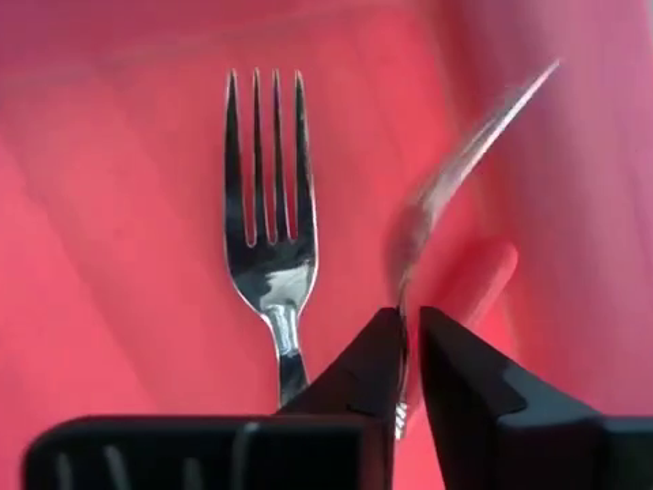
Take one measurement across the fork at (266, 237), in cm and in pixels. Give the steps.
Physical size: about 2.6 cm
Edges: (225, 237), (316, 237)
Size in pixels = 316 - 225 = 91 px
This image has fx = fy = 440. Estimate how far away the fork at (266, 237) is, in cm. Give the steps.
Depth = focal length * physical size / size in pixels = 440 * 2.6 / 91 = 12.6 cm
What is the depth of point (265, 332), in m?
0.136
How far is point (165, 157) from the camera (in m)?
0.120
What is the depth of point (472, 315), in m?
0.142
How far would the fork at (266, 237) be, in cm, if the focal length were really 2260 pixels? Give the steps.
Depth = focal length * physical size / size in pixels = 2260 * 2.6 / 91 = 64.6 cm
